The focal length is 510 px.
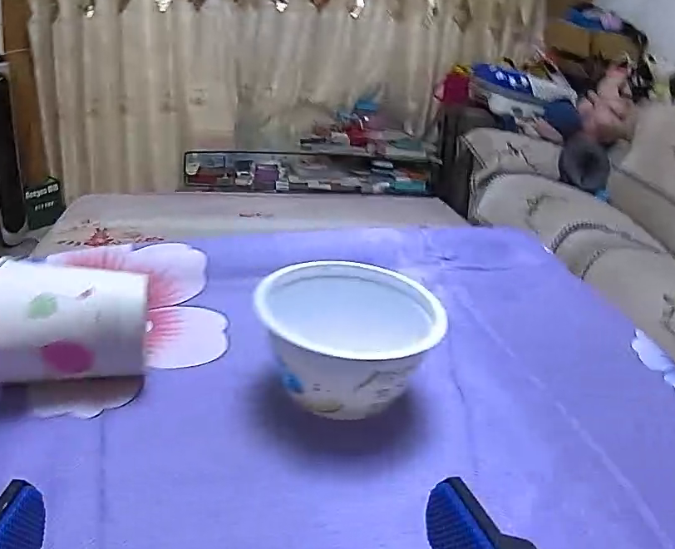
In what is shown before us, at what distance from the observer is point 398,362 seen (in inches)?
8.53

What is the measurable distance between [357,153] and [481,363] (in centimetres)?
237.3

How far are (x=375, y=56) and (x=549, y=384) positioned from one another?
2721 millimetres

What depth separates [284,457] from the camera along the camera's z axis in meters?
0.220

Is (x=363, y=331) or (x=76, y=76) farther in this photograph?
(x=76, y=76)

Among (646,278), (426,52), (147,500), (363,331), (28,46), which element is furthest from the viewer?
(426,52)

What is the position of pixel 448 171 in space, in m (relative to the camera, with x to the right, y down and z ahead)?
(0.574, -0.526, 2.539)

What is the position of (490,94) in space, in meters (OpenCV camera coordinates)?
(0.752, -0.860, 2.263)

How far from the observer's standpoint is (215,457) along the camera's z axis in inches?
8.44

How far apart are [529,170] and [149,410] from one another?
6.873ft

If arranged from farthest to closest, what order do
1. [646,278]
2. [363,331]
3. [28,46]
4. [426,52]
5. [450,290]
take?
[426,52]
[28,46]
[646,278]
[450,290]
[363,331]

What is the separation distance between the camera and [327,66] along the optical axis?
8.841 feet

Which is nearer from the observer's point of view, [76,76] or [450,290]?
[450,290]

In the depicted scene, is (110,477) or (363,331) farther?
(363,331)

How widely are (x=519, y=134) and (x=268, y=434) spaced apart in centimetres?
226.4

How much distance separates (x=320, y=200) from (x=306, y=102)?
75.0 centimetres

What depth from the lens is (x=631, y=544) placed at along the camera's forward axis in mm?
191

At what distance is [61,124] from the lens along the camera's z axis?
7.907ft

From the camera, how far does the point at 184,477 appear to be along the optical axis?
0.659 ft

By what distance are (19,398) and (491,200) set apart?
2020 mm

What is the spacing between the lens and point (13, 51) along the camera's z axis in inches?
80.22

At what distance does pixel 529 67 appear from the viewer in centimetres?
258.9

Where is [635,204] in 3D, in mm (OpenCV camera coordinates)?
(1267, -335, 1883)
